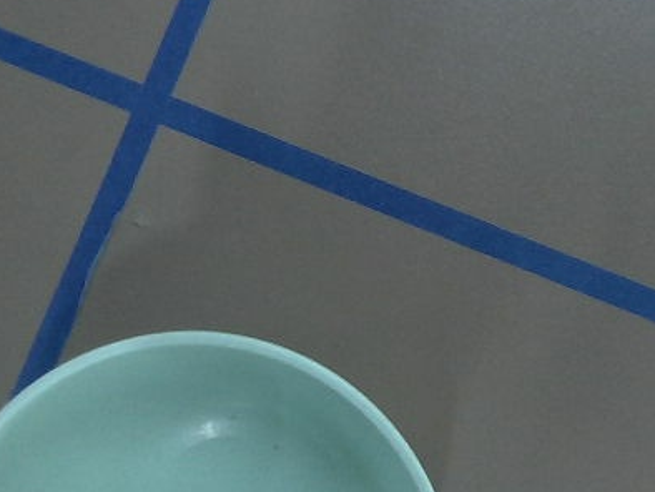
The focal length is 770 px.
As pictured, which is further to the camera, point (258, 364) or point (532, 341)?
point (532, 341)

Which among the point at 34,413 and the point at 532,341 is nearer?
the point at 34,413

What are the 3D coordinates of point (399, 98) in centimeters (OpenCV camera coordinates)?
(2.4, -4.9, 25.2)

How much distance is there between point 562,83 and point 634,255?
0.202 feet

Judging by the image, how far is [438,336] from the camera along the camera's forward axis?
0.25 metres

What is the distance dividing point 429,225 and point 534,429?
75 millimetres

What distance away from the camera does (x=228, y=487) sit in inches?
9.89

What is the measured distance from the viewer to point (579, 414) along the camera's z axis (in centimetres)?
24.9

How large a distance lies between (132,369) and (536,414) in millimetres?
128

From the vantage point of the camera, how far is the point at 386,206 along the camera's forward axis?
0.25 m

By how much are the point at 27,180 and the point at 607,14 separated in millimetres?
200

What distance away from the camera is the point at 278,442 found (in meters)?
0.25

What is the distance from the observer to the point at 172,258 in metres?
0.26

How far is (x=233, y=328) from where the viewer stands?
25.8 centimetres

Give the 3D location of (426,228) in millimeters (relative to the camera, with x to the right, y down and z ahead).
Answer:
(33, -6, 252)

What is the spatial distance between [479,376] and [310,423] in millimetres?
58

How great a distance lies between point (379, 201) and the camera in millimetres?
253

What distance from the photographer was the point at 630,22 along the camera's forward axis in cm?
24.5

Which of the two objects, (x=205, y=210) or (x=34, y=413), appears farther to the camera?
(x=205, y=210)

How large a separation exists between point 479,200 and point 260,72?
0.08 metres

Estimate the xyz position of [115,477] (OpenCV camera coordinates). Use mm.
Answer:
(-65, 71, 246)
